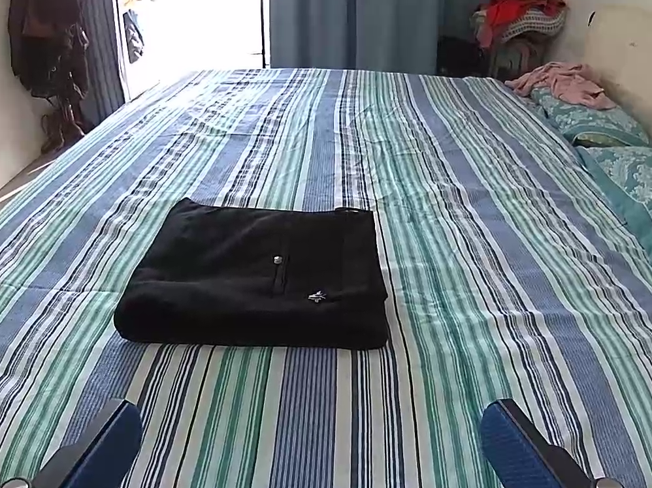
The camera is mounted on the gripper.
Which way must the teal patterned pillow located at (649, 195) move to reach the dark bag located at (249, 277), left or right?
left

Toward the teal patterned pillow located at (649, 195), does the dark bag located at (249, 277) need to move up or down in the image?
up

